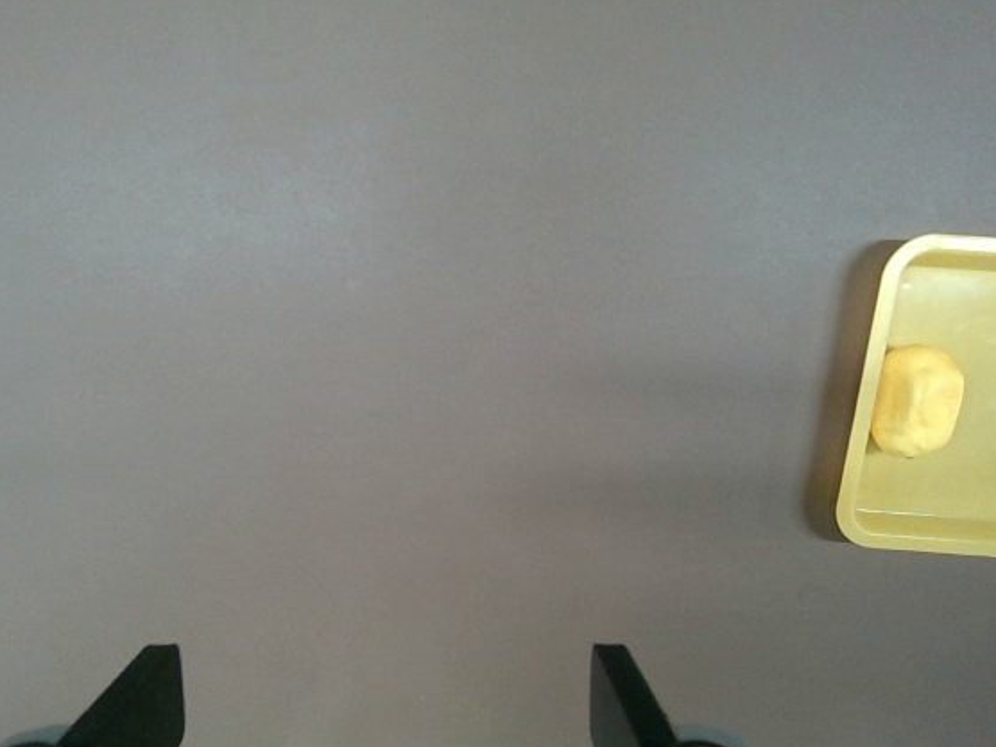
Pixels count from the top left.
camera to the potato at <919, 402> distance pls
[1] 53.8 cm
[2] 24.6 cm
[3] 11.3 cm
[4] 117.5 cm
1
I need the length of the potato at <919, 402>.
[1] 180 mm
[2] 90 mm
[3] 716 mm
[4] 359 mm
2
